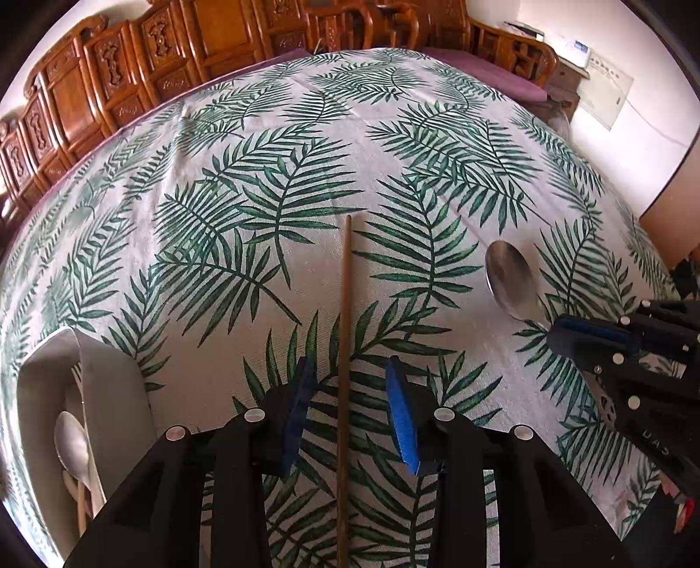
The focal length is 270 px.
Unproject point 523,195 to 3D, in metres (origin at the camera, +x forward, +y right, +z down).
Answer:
(0.185, 0.150, -0.088)

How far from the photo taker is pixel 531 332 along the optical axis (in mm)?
135

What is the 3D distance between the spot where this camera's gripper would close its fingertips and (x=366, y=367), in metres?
0.009

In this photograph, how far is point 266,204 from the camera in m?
0.18

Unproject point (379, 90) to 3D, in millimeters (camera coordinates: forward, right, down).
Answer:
(271, 39, -267)

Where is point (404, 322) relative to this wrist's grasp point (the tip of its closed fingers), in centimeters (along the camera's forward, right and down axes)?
(1.0, 2.9, -2.2)

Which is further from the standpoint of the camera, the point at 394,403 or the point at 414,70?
the point at 414,70

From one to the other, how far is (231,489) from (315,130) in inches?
10.81

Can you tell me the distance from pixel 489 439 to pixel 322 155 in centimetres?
22.4

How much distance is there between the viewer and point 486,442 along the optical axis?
0.07m

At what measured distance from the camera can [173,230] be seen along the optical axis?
0.18 m

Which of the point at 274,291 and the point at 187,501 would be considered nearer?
the point at 187,501

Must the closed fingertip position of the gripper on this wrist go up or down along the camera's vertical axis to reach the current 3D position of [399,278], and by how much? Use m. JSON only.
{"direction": "up", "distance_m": 0.046}

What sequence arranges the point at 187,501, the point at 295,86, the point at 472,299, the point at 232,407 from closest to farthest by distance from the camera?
the point at 187,501, the point at 232,407, the point at 472,299, the point at 295,86

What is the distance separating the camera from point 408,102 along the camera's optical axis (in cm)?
25.5

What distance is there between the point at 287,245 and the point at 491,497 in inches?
7.49

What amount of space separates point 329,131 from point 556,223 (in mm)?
223

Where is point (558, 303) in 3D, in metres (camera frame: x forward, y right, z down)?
(0.142, 0.141, 0.004)

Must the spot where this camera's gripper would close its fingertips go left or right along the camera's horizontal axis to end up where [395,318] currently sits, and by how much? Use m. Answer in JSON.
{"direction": "right", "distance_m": 0.024}

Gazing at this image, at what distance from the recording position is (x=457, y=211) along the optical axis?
174 mm

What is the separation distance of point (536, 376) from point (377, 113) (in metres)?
0.28

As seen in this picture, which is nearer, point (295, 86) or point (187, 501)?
point (187, 501)

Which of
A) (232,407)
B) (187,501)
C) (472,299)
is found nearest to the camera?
(187,501)

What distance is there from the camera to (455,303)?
0.14m

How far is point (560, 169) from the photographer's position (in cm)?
20.9

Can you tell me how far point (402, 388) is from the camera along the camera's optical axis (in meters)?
0.10

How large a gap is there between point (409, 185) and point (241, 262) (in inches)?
5.16
